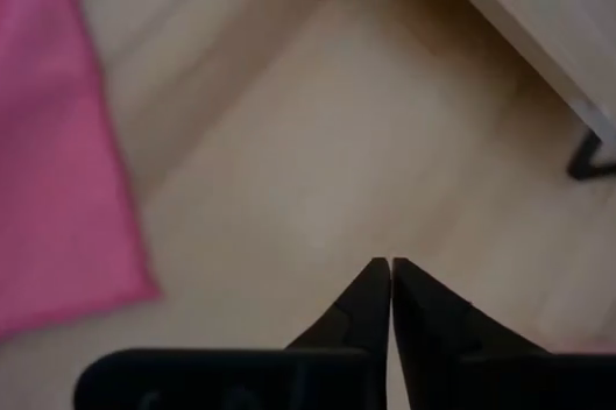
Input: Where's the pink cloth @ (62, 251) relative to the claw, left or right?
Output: left
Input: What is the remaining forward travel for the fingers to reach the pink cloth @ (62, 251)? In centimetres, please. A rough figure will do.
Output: 4cm
